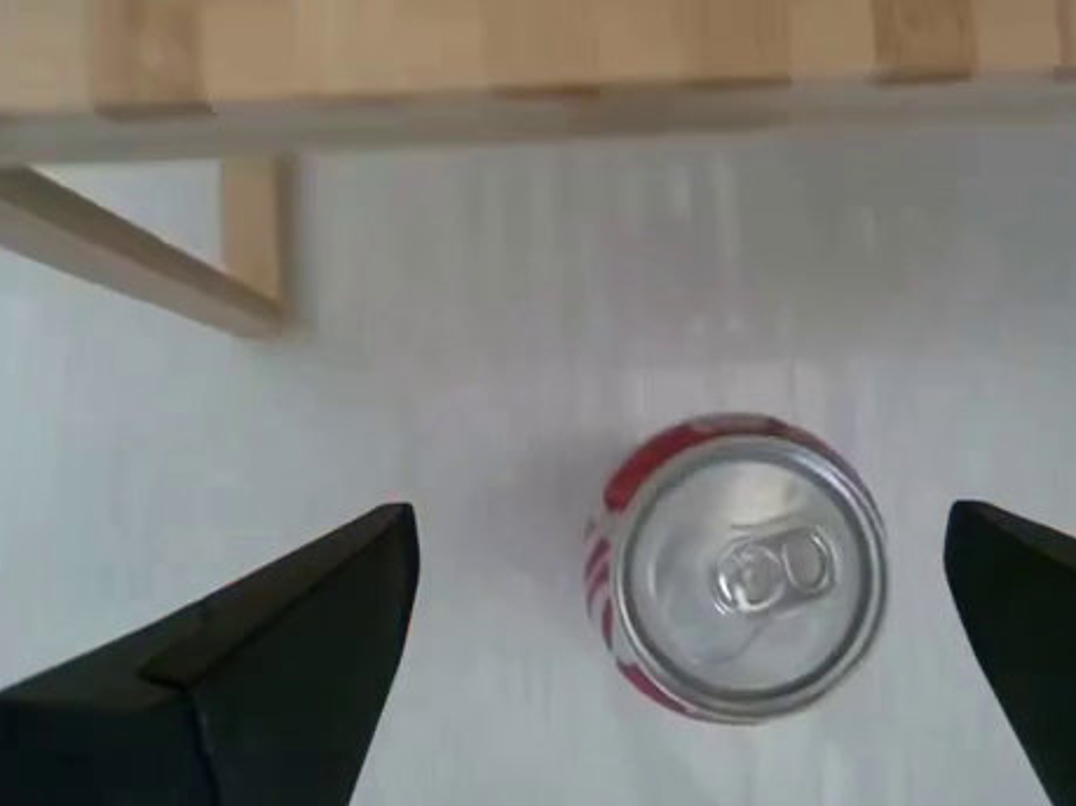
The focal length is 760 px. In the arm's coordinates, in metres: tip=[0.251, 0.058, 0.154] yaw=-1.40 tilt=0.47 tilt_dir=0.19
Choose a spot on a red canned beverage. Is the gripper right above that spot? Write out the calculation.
Red canned beverage: pixel (737, 530)
Where the gripper would land: (673, 537)
Gap right in the image ~ 0.011 m
Gap up in the image ~ 0.001 m
Image right, in the arm's axes = (cos(yaw), sin(yaw)) = (cos(-1.40), sin(-1.40)) = (0.170, -0.985)
Image up, in the arm's axes = (-sin(yaw), cos(yaw)) = (0.985, 0.170)
Move = gap right * image right + gap up * image up = 0.011 * (0.170, -0.985) + 0.001 * (0.985, 0.170) = (0.003, -0.011) m
Target = tip + move = (0.251, 0.058) + (0.003, -0.011) = (0.254, 0.047) m
Length of the move = sqrt(0.003**2 + (-0.011)**2) = 0.011 m
Lined up (within 0.02 m)? 0.011 < 0.02, so yes
